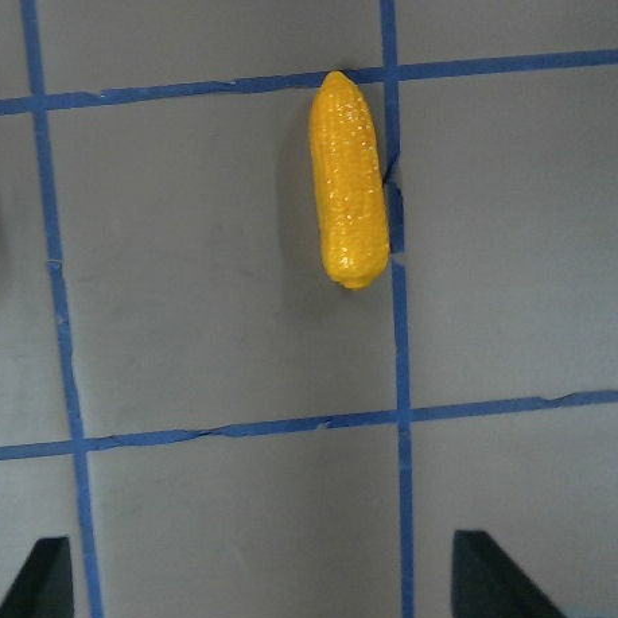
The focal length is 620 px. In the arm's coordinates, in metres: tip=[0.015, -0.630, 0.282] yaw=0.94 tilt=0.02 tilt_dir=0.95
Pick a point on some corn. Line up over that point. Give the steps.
Corn: pixel (348, 181)
Where the gripper would land: (221, 368)
Offset right in the picture ~ 0.079 m
Offset up in the picture ~ 0.124 m
Picture right, in the arm's axes = (cos(yaw), sin(yaw)) = (cos(0.94), sin(0.94)) = (0.590, 0.808)
Picture up, in the arm's axes = (-sin(yaw), cos(yaw)) = (-0.808, 0.590)
Move = offset right * picture right + offset up * picture up = 0.079 * (0.590, 0.808) + 0.124 * (-0.808, 0.590) = (-0.054, 0.137) m
Goal = tip + move = (0.015, -0.630) + (-0.054, 0.137) = (-0.039, -0.493) m
Length of the move = sqrt((-0.054)**2 + 0.137**2) = 0.147 m
Lined up before moving (within 0.02 m)? 0.147 >= 0.02, so no
